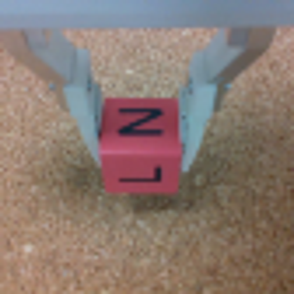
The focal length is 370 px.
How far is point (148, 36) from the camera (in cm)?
28.0
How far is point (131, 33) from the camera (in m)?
0.28
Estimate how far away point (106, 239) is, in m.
0.20
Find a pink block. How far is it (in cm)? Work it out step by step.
Pixel: (141, 148)
Endpoints: (103, 145), (180, 145)
Span in pixels = 180 - 103 = 77 px
Physical span ≈ 3.3 cm
Depth = focal length × physical span / span in pixels = 370 × 3.3 / 77 = 15.9 cm
